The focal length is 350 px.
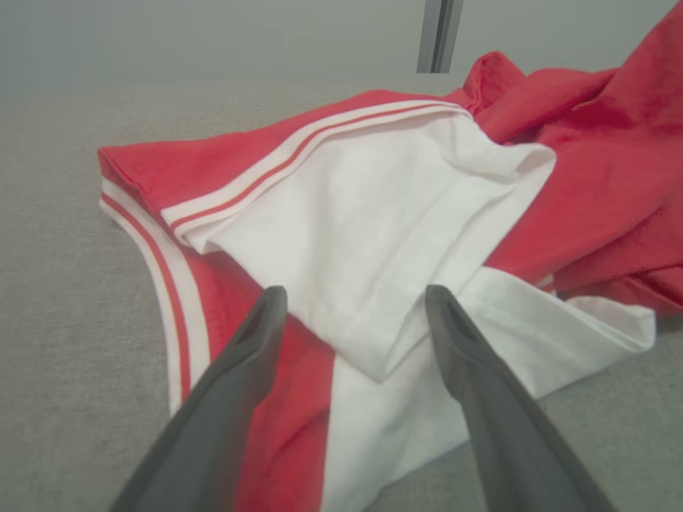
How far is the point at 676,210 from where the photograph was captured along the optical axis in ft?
0.44

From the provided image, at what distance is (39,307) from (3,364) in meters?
0.03

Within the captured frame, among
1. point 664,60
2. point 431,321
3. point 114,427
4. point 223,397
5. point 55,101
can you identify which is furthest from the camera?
point 55,101

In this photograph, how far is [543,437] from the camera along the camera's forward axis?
0.06 meters

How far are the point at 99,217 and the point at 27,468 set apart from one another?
0.407 ft

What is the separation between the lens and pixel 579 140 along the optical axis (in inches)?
6.40

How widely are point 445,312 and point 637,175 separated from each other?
0.11 m

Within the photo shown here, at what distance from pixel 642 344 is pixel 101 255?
230 millimetres

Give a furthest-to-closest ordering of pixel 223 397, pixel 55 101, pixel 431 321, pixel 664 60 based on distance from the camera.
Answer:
1. pixel 55 101
2. pixel 664 60
3. pixel 431 321
4. pixel 223 397

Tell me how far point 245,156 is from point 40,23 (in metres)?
0.67

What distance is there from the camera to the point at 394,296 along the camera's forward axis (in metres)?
0.10

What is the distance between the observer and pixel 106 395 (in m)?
0.13

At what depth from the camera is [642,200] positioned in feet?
0.41

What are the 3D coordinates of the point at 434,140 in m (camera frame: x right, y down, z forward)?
(0.043, -0.054, 0.161)

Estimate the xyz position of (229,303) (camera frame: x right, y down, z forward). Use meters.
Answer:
(-0.046, 0.020, 0.147)

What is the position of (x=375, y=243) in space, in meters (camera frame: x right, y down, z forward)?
(0.012, -0.004, 0.122)

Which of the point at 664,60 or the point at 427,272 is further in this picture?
the point at 664,60

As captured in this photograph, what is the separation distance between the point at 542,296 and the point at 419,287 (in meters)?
0.04

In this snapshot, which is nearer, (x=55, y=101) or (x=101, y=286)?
(x=101, y=286)

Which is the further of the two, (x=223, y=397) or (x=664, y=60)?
(x=664, y=60)

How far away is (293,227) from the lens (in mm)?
148

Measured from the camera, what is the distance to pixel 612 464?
111 millimetres

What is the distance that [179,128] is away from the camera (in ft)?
0.88
